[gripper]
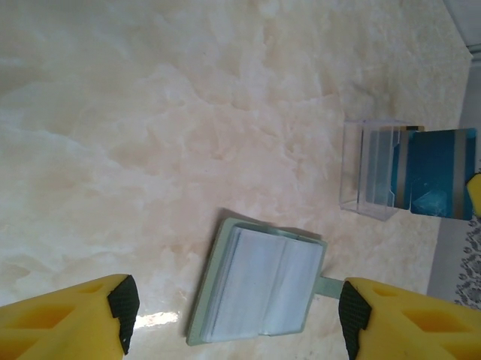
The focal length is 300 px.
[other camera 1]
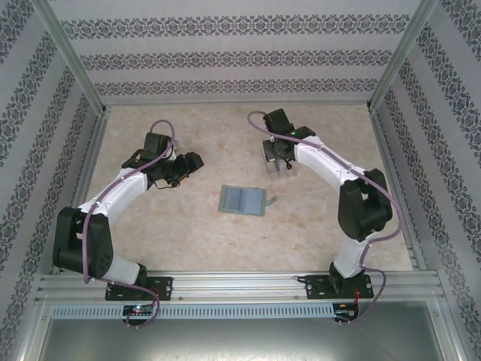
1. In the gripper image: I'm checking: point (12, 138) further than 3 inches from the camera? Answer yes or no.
yes
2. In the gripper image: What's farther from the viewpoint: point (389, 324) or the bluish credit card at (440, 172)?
bluish credit card at (440, 172)
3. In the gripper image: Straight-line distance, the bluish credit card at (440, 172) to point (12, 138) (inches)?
13.3
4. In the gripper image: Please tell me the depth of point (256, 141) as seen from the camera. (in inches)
10.1
